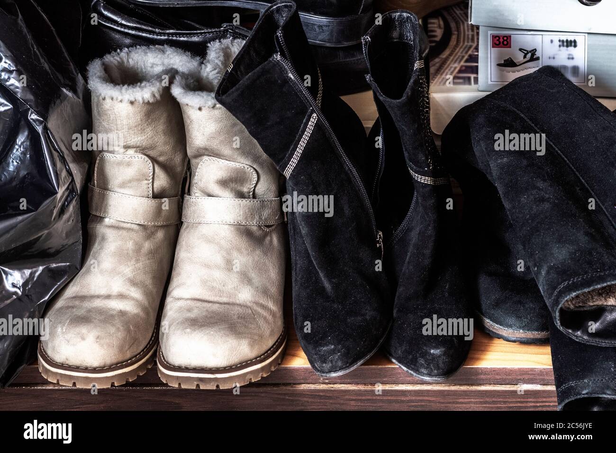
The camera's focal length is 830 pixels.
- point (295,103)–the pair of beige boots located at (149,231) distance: 20.7 centimeters
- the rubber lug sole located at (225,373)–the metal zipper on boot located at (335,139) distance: 22.0 centimeters
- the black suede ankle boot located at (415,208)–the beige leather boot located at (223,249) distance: 17.8 centimeters
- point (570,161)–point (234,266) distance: 31.0 centimeters
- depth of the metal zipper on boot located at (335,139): 69.5 centimeters
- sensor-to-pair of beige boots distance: 78.0 centimeters
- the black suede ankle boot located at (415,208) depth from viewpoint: 73.2 centimeters
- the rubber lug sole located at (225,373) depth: 70.8 centimeters
